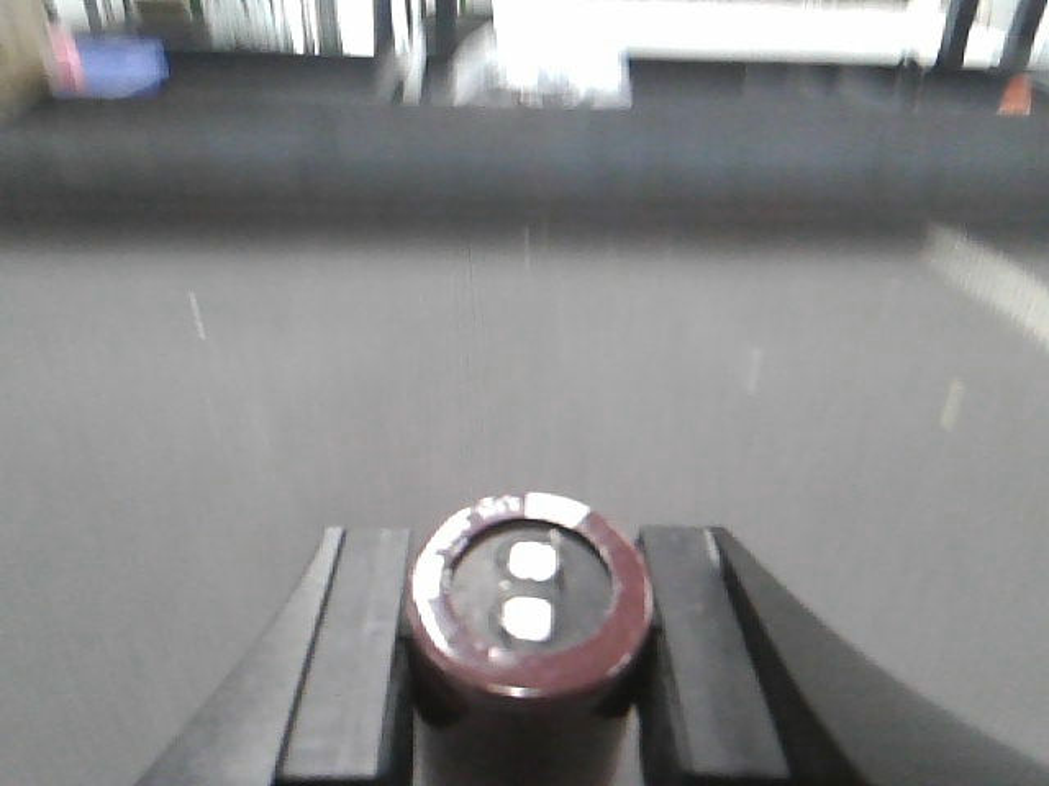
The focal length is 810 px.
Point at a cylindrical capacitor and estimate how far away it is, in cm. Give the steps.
Position in the image: (530, 606)
Edges: (413, 639), (644, 639)
Apparent size = 644 - 413 = 231 px
Physical size: about 2.5 cm
Depth = focal length * physical size / apparent size = 810 * 2.5 / 231 = 8.8 cm
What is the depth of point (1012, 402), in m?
0.425
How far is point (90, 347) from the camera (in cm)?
42.0
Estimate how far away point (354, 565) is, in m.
0.096
